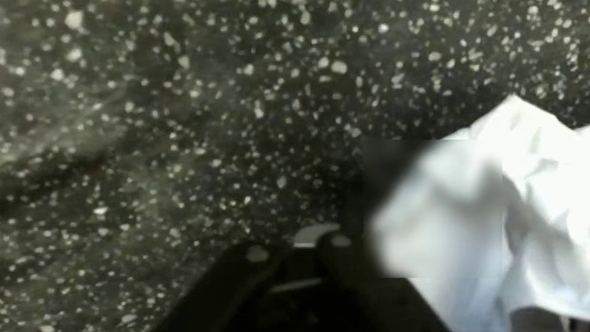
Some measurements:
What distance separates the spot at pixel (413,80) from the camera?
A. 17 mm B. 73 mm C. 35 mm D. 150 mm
D.

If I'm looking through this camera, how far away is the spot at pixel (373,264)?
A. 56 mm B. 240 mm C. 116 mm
C.

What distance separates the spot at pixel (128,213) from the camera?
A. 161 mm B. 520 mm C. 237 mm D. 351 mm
A.

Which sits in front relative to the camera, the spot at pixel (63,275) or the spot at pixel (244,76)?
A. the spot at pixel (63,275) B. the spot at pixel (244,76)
B.

